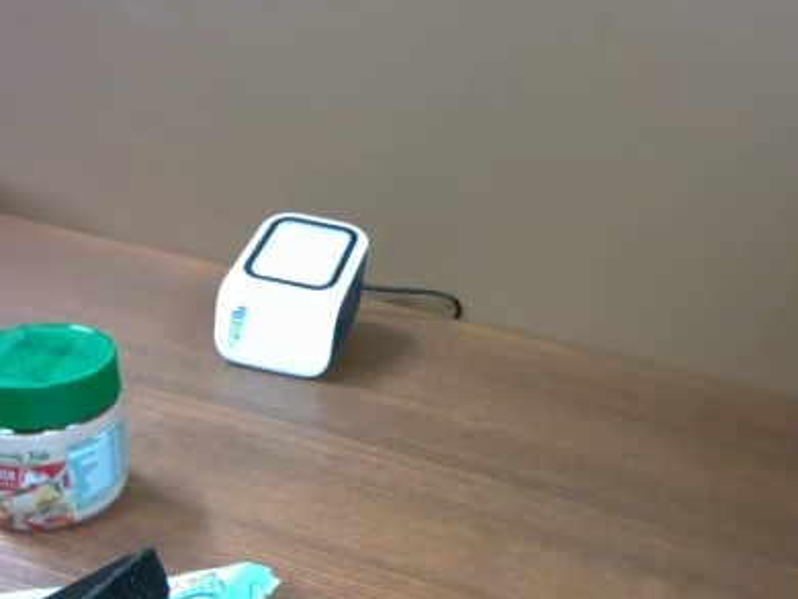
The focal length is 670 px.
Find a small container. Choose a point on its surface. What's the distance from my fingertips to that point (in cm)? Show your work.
Where the fingertips would meet: pixel (483, 589), depth ~ 9.5 cm
Small container: pixel (37, 385), depth ~ 29.2 cm
Forward = object depth - fingertip depth = 29.2 - 9.5 = 19.7 cm
Right of the fingertips ~ -19.8 cm
Down from the fingertips ~ -1.7 cm
Distance = sqrt(forward**2 + right**2 + down**2) = sqrt(19.7**2 + (-19.8)**2 + (-1.7)**2) = 28.0 cm
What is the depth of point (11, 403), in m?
0.290
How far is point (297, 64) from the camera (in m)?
0.578
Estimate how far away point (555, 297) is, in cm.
62.2
